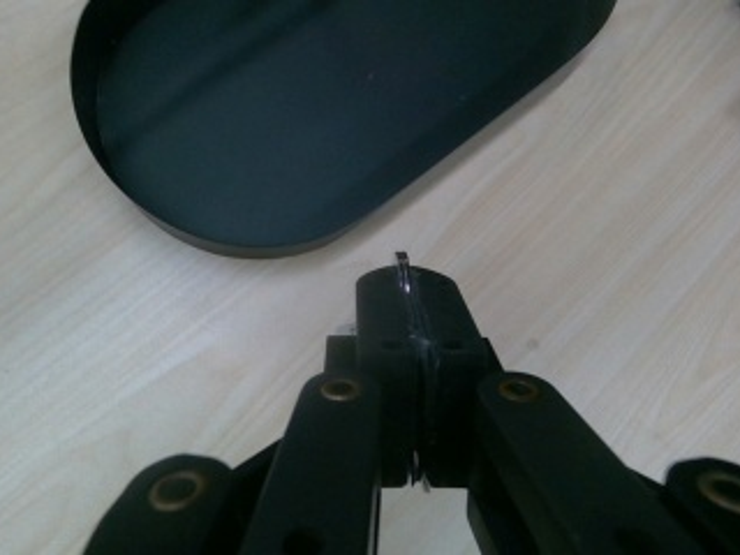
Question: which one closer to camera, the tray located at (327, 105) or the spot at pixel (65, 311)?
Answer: The spot at pixel (65, 311) is closer to the camera.

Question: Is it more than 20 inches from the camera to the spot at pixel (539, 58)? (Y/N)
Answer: N

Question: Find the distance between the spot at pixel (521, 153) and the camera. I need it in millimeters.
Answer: The depth is 274 millimeters.

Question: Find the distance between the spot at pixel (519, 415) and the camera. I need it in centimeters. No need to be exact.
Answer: It's roughly 7 centimeters from the lens.

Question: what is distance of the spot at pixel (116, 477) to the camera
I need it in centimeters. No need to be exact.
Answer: Approximately 21 centimeters.

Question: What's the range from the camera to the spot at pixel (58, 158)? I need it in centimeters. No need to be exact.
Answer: The camera is 22 centimeters from the spot at pixel (58, 158).

